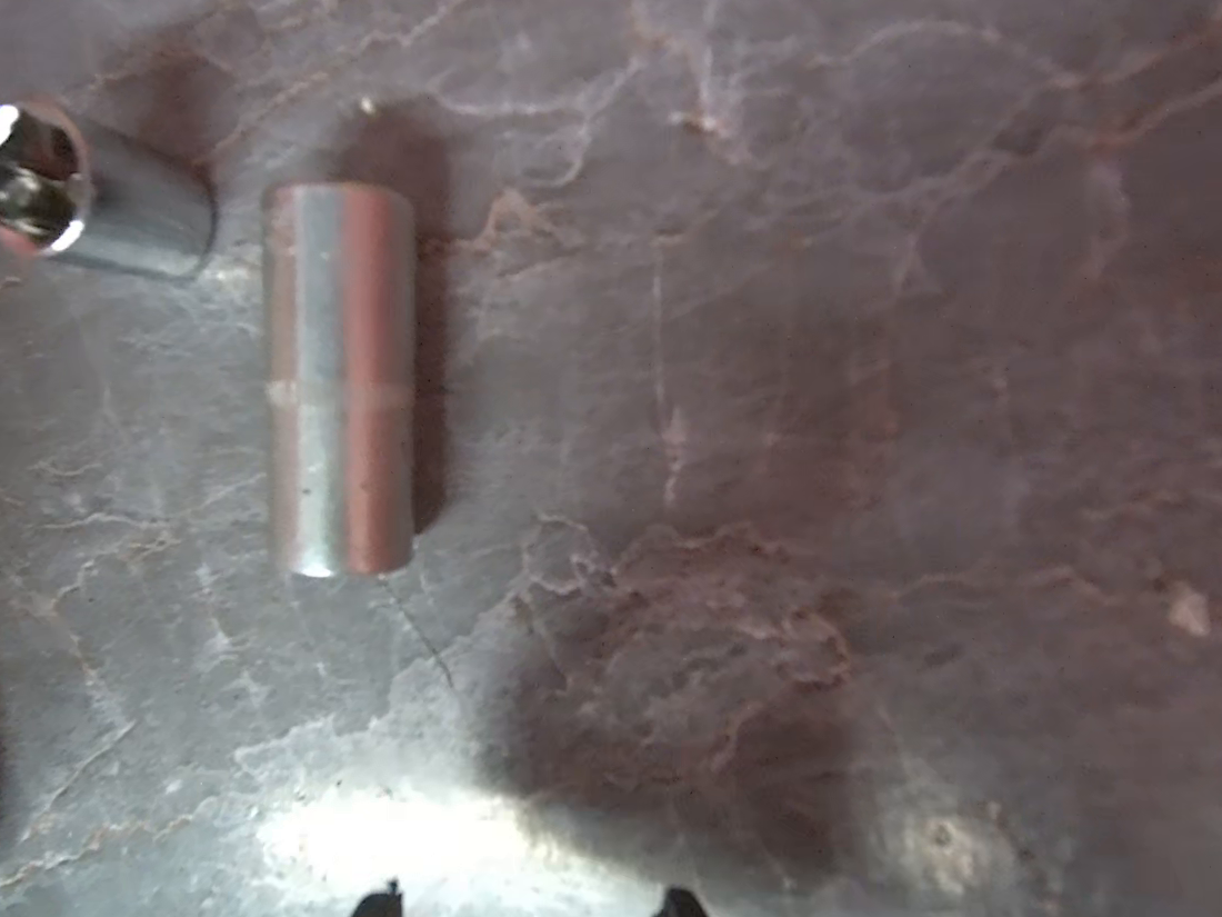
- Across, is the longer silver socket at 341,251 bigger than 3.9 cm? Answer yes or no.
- No.
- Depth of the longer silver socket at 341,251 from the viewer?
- 0.092 m.
